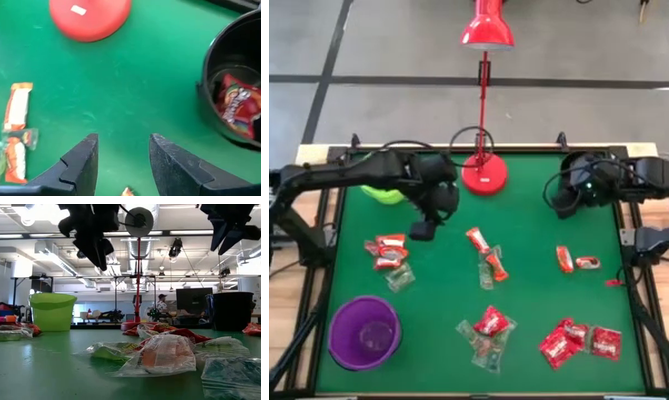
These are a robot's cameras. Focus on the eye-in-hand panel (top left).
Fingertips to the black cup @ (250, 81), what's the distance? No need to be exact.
0.28 m
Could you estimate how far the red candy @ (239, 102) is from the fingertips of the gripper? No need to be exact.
0.24 m
